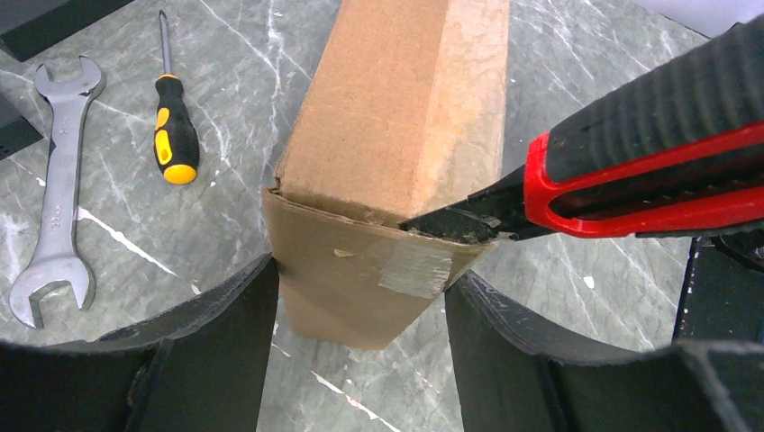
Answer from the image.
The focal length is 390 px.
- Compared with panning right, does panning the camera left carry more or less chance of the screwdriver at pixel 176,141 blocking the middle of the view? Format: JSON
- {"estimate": "more"}
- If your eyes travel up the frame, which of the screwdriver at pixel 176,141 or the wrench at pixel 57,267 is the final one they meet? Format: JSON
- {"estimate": "the screwdriver"}
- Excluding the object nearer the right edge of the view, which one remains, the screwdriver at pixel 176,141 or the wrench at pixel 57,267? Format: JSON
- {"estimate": "the wrench"}
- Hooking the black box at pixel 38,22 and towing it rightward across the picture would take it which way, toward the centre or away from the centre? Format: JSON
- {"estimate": "toward the centre"}
